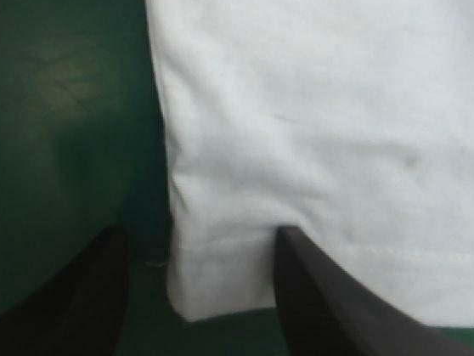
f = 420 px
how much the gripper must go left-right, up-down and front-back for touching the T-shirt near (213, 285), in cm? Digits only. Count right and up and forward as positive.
0.2, -1.1, 0.0

